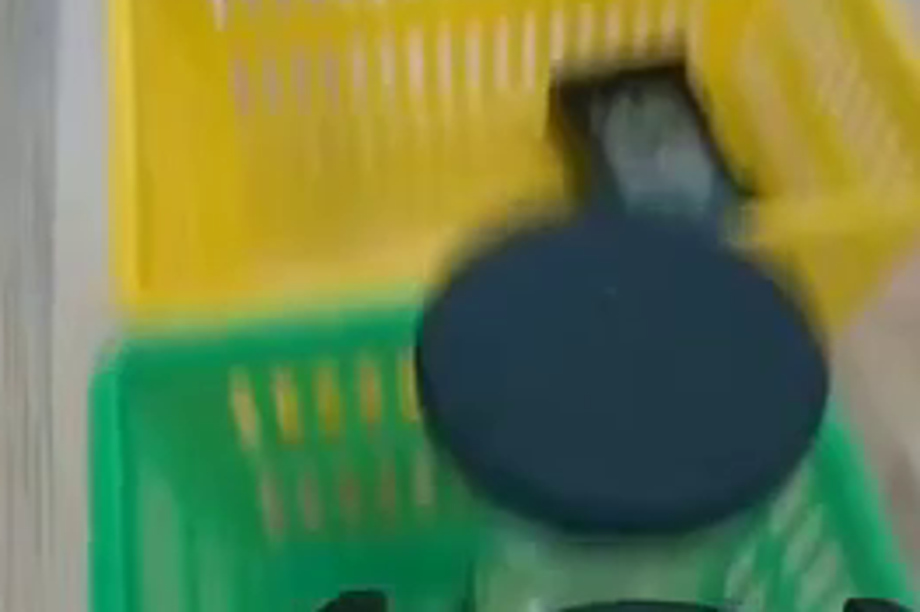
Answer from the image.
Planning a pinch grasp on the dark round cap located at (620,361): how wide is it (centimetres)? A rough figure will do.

4 cm

